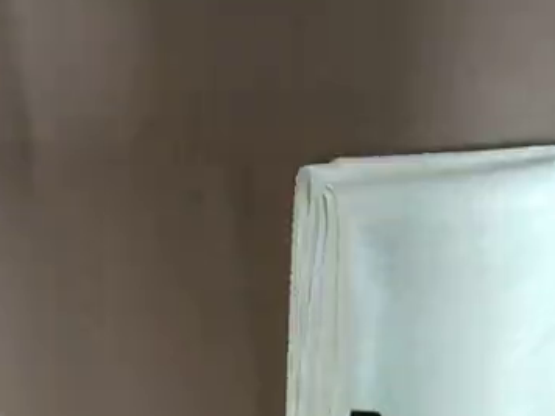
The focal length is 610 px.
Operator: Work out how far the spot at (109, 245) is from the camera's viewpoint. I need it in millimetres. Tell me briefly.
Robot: The spot at (109, 245) is at a depth of 327mm.
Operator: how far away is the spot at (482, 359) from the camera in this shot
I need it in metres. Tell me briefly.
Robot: The estimated depth of the spot at (482, 359) from the camera is 0.427m.
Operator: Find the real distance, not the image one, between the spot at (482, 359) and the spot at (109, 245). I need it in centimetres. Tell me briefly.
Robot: Between the spot at (482, 359) and the spot at (109, 245), the distance is 26.6cm.
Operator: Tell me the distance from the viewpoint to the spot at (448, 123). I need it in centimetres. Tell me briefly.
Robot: The estimated depth of the spot at (448, 123) from the camera is 39.9cm.
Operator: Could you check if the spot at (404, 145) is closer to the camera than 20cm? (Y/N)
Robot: N.
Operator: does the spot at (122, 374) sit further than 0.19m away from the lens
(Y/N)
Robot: Y.
